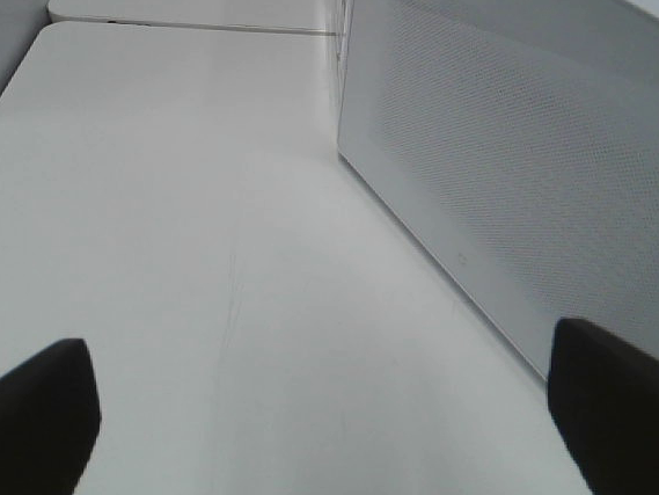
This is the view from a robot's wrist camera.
the surface at x=161, y=91 compared to the surface at x=480, y=351, nearer: The surface at x=480, y=351.
lens-to-surface at x=202, y=109 distance: 23.3 inches.
the surface at x=519, y=257 camera range: 15.0 inches.
depth order the surface at x=212, y=307 vs the surface at x=328, y=195 - farther: The surface at x=328, y=195.
the surface at x=202, y=109 distance from the surface at x=161, y=91: 2.2 inches.
the surface at x=60, y=460 observed depth: 4.2 inches.
